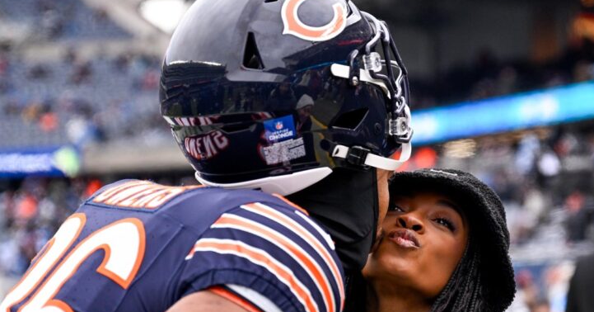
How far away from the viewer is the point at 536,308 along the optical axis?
6756 millimetres

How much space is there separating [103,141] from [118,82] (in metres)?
2.12

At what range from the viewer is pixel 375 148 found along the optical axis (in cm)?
175

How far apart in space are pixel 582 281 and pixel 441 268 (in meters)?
0.34

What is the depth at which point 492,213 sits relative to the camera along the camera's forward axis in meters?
2.13

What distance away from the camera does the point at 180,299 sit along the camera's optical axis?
1286mm

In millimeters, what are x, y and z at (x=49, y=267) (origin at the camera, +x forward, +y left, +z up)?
(1484, 415, -186)

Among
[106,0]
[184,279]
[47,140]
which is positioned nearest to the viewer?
[184,279]

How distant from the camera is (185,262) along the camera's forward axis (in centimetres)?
131

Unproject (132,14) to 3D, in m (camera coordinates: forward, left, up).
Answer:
(25.93, 4.84, 4.15)

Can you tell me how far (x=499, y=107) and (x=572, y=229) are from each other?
5267mm

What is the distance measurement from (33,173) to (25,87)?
2.62 m

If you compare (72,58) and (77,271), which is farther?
(72,58)

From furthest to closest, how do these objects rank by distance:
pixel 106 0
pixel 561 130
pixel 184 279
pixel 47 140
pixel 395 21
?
1. pixel 106 0
2. pixel 47 140
3. pixel 395 21
4. pixel 561 130
5. pixel 184 279

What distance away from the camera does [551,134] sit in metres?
13.2

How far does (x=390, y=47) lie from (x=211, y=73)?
1.40ft

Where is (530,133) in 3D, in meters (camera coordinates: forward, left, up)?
(13.72, -3.65, 0.35)

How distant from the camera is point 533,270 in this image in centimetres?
759

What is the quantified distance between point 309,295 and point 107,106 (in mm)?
20451

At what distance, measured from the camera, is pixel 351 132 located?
1.69 m

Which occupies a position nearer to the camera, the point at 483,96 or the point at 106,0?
the point at 483,96

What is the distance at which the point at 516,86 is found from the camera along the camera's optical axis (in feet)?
46.8

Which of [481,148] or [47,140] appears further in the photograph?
[47,140]
